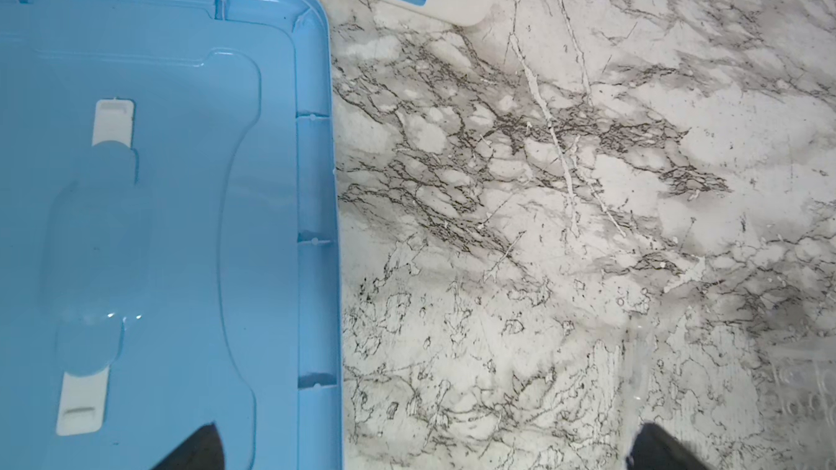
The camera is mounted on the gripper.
how far in front of the tool tip is the blue lid, along the approach
[A] 14.5 centimeters
[B] 27.5 centimeters
Answer: A
Is it a move to the right to line the TCP up with the blue lid?
[A] Yes
[B] No
Answer: B
